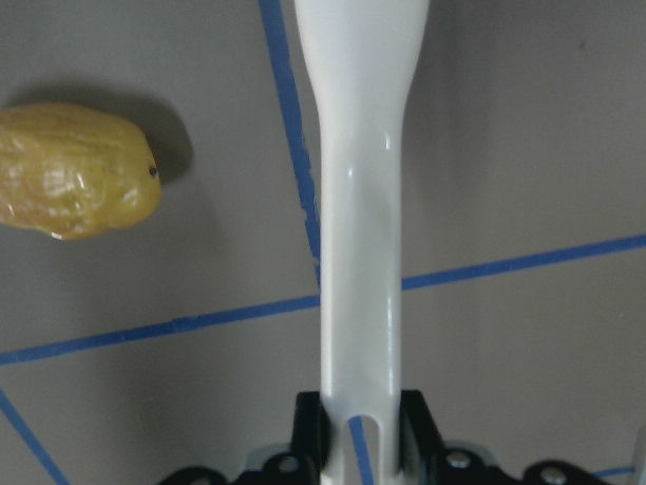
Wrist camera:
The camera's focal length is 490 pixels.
<question>Which is at less depth: the surface at x=287, y=465 or the surface at x=87, y=226?
Options: the surface at x=87, y=226 | the surface at x=287, y=465</question>
<answer>the surface at x=287, y=465</answer>
<question>Guess how far the surface at x=270, y=239 is from the lens.
Options: 1.143 metres | 0.296 metres | 2.247 metres | 0.581 metres</question>
<answer>0.296 metres</answer>
<question>closer to camera: the surface at x=69, y=314 or the surface at x=543, y=42?
Options: the surface at x=69, y=314 | the surface at x=543, y=42</question>
<answer>the surface at x=543, y=42</answer>
